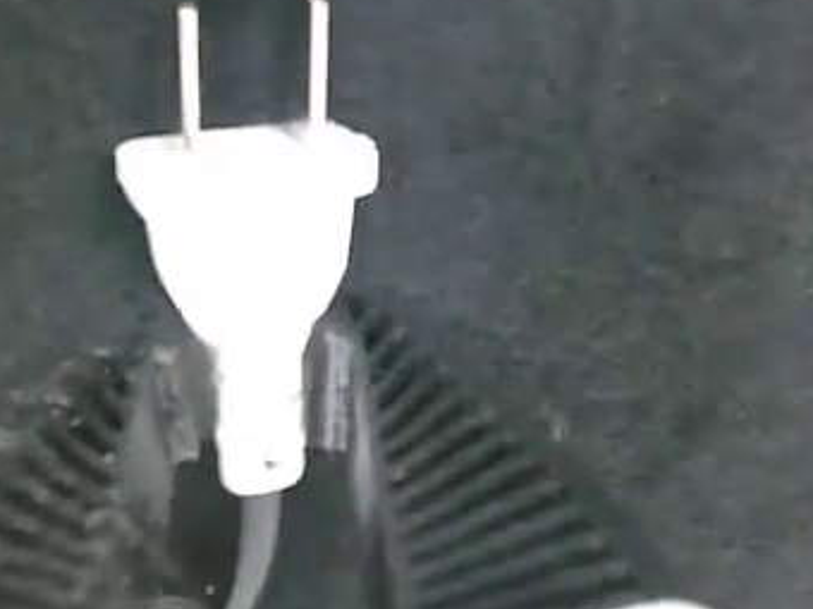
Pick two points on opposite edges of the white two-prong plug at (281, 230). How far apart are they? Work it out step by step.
Real span ≈ 2.2 cm
Edge pixels: (156, 273), (353, 206)
Span in the image = sqrt((353 - 156)^2 + (273 - 206)^2) = 208 px
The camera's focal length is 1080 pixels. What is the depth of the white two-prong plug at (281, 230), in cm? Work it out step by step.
Depth = focal length * real span / span in the image = 1080 * 2.2 / 208 = 11.4 cm
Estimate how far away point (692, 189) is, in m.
0.122
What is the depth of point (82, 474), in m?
0.096
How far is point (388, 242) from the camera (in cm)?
12.1
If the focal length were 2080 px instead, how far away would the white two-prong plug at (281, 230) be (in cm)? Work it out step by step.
Depth = focal length * real span / span in the image = 2080 * 2.2 / 208 = 22.0 cm
